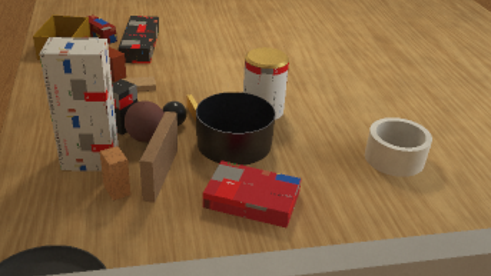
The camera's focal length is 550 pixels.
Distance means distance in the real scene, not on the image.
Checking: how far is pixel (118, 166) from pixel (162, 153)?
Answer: 68 millimetres
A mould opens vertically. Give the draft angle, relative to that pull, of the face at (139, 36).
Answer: 90 deg
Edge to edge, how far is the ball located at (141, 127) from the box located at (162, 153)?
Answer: 12 millimetres
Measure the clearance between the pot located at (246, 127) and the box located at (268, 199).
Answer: 26 millimetres
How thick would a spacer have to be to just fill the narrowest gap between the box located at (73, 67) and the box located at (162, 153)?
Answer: 62 millimetres
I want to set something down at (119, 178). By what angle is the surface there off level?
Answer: 90 deg
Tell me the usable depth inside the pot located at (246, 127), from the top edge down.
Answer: 59 millimetres
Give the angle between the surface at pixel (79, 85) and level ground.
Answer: 90 deg
